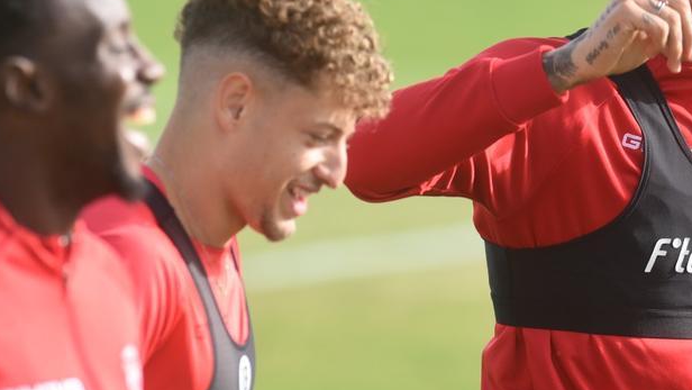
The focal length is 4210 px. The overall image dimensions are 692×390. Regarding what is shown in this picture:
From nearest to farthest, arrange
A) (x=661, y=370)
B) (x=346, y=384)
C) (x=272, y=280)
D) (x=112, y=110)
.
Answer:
(x=112, y=110)
(x=661, y=370)
(x=346, y=384)
(x=272, y=280)

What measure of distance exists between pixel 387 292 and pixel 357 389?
3851 millimetres

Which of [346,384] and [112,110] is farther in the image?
[346,384]

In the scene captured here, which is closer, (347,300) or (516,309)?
(516,309)

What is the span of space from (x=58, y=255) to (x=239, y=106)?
3.64 feet

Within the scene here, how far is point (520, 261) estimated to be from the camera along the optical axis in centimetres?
989

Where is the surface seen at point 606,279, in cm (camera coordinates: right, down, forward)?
(60, 19, 971)

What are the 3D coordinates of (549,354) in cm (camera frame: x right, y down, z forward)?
(47, 37, 979)

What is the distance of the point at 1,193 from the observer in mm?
6994

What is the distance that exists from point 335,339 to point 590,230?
14.9m

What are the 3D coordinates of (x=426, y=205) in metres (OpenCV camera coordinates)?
(0.61, 0.08, 32.09)

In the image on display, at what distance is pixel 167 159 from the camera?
832cm

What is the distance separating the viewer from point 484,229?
10.1m

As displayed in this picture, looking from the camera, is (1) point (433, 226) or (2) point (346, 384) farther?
(1) point (433, 226)

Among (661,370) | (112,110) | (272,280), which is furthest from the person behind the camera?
(272,280)

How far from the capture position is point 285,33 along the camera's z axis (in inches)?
317

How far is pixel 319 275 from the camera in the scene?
27233 millimetres

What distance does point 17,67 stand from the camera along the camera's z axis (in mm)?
6855

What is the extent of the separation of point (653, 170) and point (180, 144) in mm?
1828

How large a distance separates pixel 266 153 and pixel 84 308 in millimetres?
1034

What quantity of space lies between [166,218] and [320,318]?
17.4m

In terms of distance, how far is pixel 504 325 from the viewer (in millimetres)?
10059

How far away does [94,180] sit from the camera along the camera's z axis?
7.04 m
